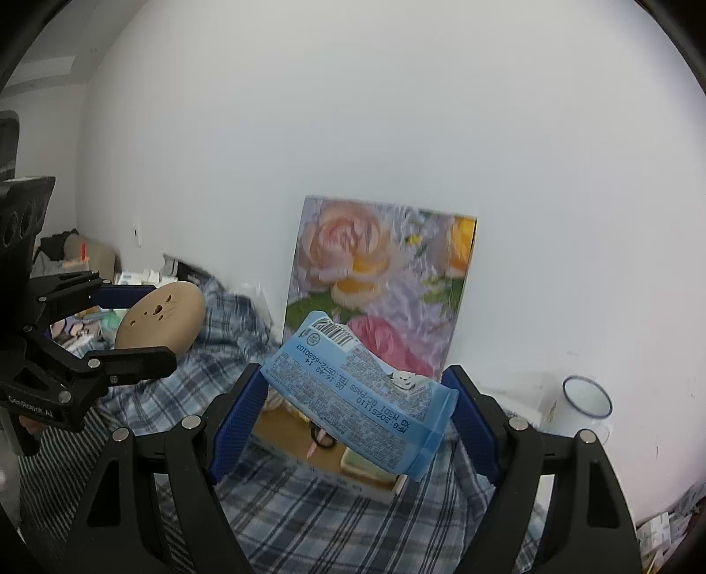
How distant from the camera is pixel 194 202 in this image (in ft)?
2.00

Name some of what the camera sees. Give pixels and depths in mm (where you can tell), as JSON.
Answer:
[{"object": "cardboard box", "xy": [327, 459], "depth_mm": 292}, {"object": "plaid cloth", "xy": [309, 521], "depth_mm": 211}, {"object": "white enamel mug", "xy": [585, 409]}, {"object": "blue tissue pack", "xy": [358, 395], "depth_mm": 92}]

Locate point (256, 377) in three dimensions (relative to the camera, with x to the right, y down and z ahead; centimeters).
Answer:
(-3.8, 3.2, 10.0)

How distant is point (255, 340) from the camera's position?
466mm

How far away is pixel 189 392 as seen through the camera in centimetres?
34.9

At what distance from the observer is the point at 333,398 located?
9.3cm

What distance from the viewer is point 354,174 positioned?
426mm

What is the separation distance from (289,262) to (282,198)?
13.0 centimetres

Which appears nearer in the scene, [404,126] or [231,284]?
[404,126]

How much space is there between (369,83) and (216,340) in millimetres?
540

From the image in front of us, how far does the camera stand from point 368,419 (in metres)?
0.09

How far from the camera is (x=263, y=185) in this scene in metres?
0.50

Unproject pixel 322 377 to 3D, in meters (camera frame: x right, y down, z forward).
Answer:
(-0.011, 0.031, 0.098)

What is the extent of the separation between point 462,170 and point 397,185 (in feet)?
0.35

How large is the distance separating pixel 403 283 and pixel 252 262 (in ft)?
1.14

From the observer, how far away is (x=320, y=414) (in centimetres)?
9.3

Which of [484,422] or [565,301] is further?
[565,301]

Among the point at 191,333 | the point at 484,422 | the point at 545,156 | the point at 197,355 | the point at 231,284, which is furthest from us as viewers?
the point at 231,284
